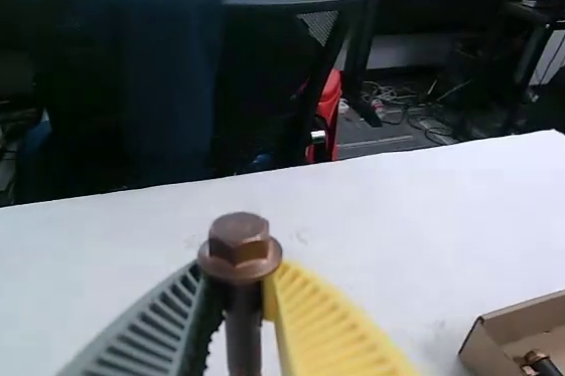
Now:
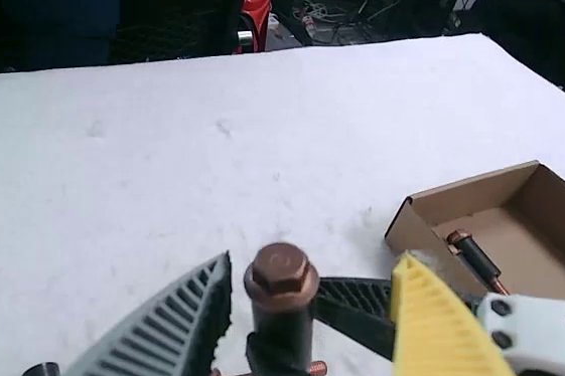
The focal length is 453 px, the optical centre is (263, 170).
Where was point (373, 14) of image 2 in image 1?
[443, 94]
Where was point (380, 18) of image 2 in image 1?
[451, 97]
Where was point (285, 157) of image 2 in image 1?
[359, 267]
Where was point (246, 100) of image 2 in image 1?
[321, 209]
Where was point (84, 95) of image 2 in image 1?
[182, 208]
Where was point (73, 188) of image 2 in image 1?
hidden
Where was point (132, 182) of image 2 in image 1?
hidden
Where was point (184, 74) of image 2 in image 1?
[266, 186]
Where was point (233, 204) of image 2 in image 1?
hidden
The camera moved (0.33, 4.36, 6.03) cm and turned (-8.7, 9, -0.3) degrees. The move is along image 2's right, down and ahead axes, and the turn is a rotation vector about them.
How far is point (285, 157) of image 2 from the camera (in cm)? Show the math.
In image 1: (359, 267)
Lens distortion: small
Without the rotation = (359, 267) rotated by (8.7, -9, 0.3) degrees = (285, 196)
Parallax in y = 196 − 157 = 39 px
Pixels from centre = 196 − 170 = 26 px
Depth = (focal length × move down − pixels from centre × move ahead) ÷ parallax = (453 × 4.36 − 26 × 6.03) ÷ 39 = (1975.08 − 156.78) ÷ 39 = 1818.3 ÷ 39 = 46.6 cm
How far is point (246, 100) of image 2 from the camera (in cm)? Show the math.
In image 1: (321, 209)
Lens distortion: small
Without the rotation = (321, 209) rotated by (8.7, -9, 0.3) degrees = (249, 140)
Parallax in y = 140 − 100 = 40 px
Pixels from centre = 140 − 170 = -30 px
Depth = (focal length × move down − pixels from centre × move ahead) ÷ parallax = (453 × 4.36 − (-30) × 6.03) ÷ 40 = (1975.08 − (-180.9)) ÷ 40 = 2155.98 ÷ 40 = 53.9 cm
